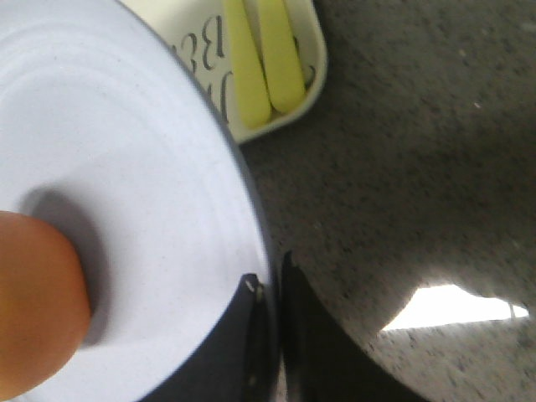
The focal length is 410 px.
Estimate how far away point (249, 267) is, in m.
0.126
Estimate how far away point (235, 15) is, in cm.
25.3
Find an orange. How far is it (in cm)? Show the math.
Pixel: (45, 314)
Edge pixels: (45, 223), (45, 379)
Span in pixels = 379 - 223 = 156 px
Physical span ≈ 5.7 cm
Depth = focal length × physical span / span in pixels = 410 × 5.7 / 156 = 15.0 cm
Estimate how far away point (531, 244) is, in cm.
18.2
